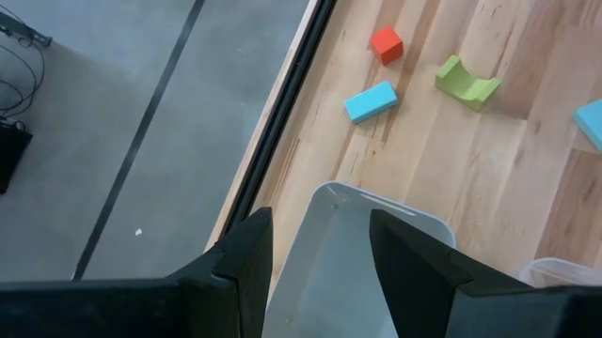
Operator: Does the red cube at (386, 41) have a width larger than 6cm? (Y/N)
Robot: N.
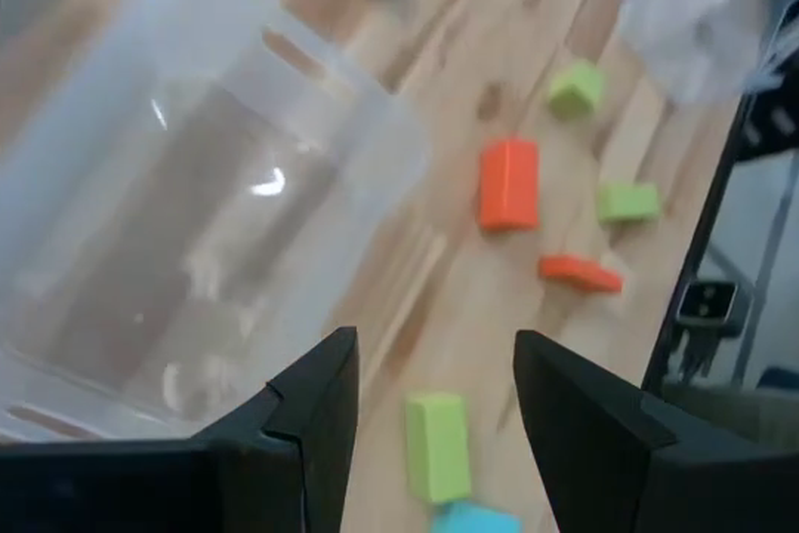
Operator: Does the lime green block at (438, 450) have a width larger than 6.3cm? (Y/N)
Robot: N.
